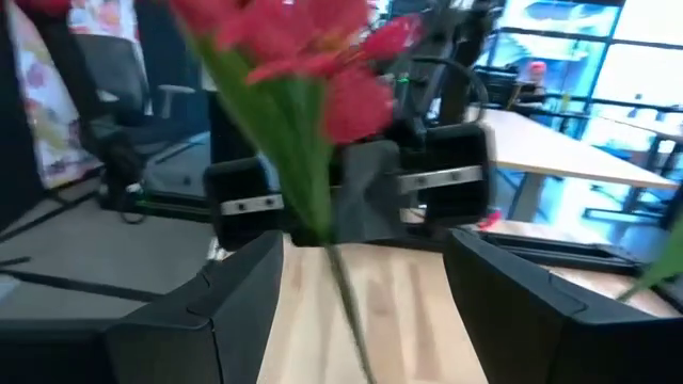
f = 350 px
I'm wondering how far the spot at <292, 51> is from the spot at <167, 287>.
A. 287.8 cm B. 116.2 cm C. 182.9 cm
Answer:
C
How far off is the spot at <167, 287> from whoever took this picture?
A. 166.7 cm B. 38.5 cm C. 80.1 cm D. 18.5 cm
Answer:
A
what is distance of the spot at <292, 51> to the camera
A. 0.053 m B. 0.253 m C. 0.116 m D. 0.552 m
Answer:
C
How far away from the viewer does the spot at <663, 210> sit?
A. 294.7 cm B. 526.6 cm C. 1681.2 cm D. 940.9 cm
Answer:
A
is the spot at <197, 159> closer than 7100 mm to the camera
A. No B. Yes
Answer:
B
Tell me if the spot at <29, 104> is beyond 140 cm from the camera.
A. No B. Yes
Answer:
B
